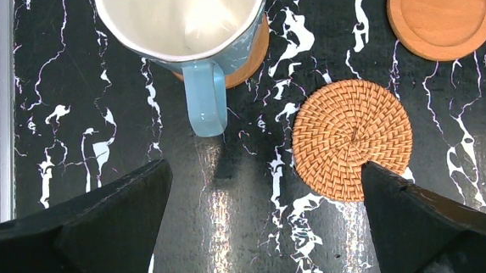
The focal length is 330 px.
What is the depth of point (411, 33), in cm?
26.7
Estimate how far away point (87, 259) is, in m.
0.08
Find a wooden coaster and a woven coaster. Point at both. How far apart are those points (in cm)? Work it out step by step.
Wooden coaster: pixel (442, 1), depth ≈ 26.8 cm
Woven coaster: pixel (352, 123), depth ≈ 26.6 cm
Gap in the image plane ≈ 12.5 cm
Depth gap = 26.8 − 26.6 = 0.2 cm
Total distance = √(gap in the image plane² + depth gap²) = √(12.5² + 0.2²) = 12.5 cm
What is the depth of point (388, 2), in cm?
26.9
